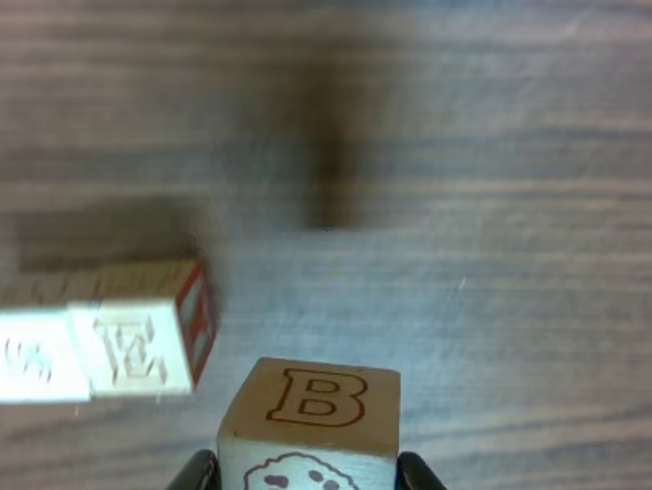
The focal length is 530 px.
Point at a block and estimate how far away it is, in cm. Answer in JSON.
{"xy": [308, 424], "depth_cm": 9.0}
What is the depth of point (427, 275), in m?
0.159
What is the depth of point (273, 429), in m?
0.088
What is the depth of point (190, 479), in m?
0.081
